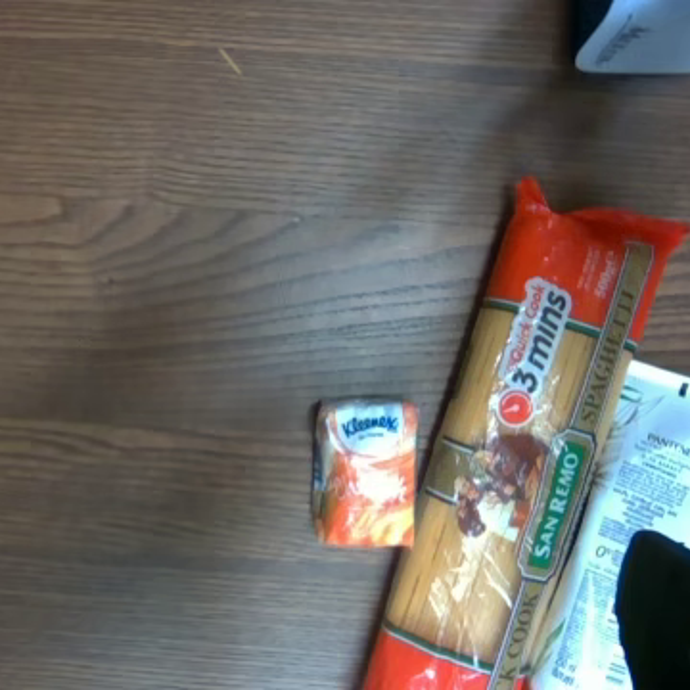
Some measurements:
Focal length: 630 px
sideways and up-down gripper shift to the green strip at (411, 639)	right 2.8 inches, then down 8.2 inches
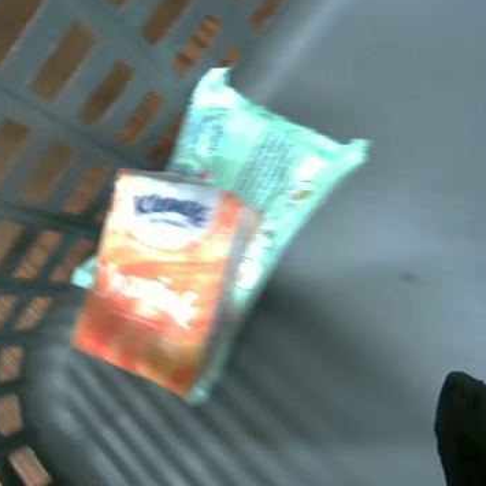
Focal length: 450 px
sideways and up-down gripper shift to the pale green wipes pack at (245, 151)	right 0.7 inches, then up 1.1 inches
